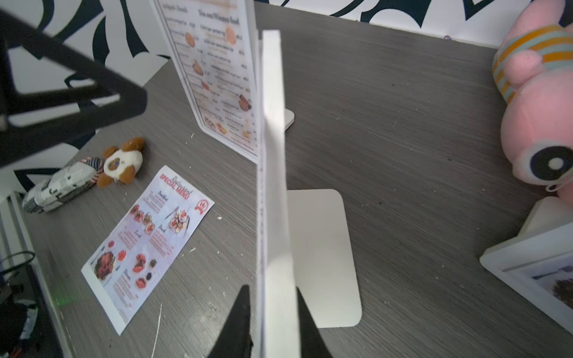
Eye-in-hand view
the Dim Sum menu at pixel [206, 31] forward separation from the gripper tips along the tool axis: 19.3 cm
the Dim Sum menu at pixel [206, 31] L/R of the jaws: left
